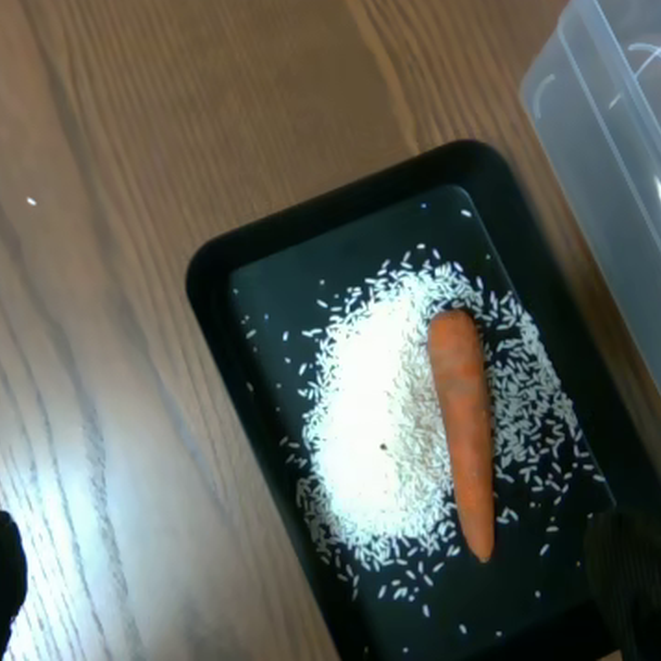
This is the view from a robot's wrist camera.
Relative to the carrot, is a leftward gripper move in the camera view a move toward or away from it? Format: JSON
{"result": "away from"}

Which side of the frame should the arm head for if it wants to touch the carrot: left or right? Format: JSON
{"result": "right"}

